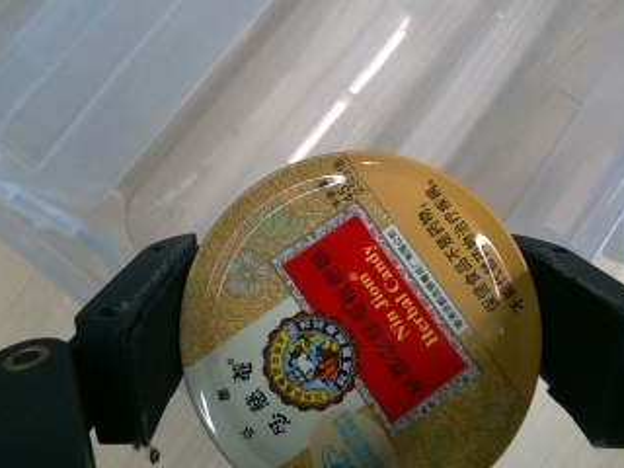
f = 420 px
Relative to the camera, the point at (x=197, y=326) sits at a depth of 8 centimeters.
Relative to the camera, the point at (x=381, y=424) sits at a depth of 7 centimeters.
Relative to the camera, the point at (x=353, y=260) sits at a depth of 8 centimeters.
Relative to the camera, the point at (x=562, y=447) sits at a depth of 20 centimeters.
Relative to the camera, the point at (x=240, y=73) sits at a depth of 25 centimeters.
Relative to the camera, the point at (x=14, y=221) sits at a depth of 24 centimeters.
